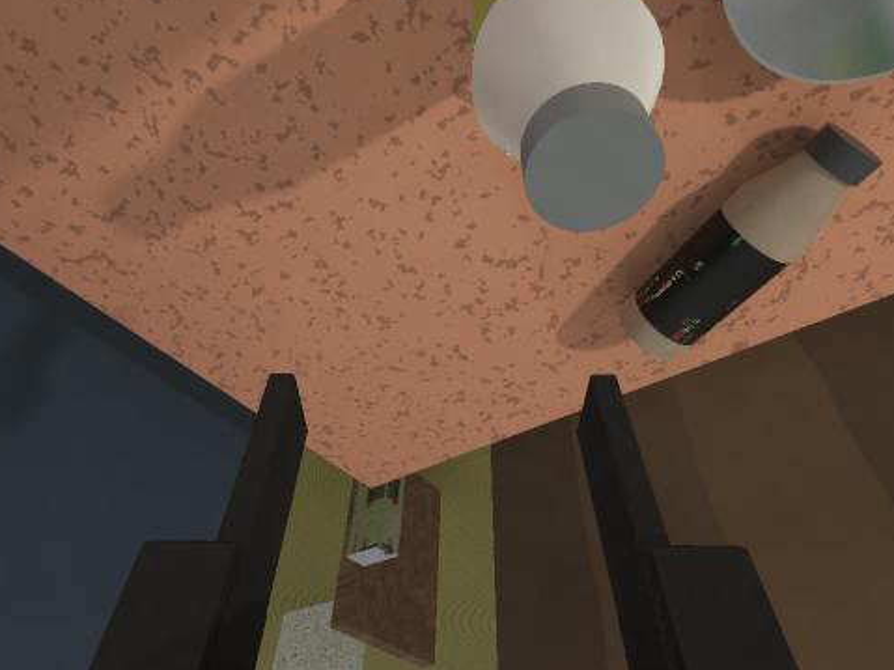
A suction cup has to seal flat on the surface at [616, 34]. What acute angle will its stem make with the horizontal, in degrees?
22°
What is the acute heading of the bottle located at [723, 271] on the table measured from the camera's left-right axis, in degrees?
63°
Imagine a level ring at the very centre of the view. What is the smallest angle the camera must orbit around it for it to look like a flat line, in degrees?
45°
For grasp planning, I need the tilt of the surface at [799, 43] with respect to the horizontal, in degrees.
51°
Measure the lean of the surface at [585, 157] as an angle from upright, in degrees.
90°
